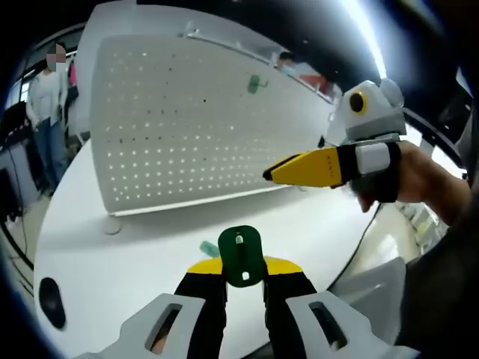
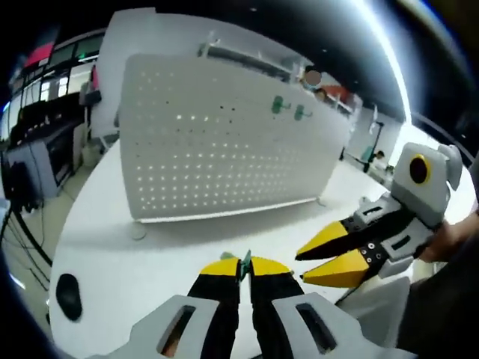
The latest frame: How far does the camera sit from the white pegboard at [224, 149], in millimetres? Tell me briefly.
Estimated at 336 millimetres.
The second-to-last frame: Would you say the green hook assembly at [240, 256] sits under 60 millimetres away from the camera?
no
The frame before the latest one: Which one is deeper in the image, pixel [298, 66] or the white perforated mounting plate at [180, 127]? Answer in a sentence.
That's pixel [298, 66].
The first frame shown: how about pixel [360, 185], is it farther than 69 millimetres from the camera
yes
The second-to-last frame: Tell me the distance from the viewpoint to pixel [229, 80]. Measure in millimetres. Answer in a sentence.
Pixel [229, 80] sits about 268 millimetres away.
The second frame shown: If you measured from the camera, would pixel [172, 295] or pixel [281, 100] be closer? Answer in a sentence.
Pixel [172, 295] is the nearer one.
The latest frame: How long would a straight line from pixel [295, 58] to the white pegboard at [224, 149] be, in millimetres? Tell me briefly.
Best guess: 3078 millimetres.
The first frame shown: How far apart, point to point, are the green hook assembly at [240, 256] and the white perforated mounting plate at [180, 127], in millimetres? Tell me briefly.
Roughly 267 millimetres in a straight line.
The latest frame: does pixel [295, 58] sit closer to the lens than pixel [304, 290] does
no
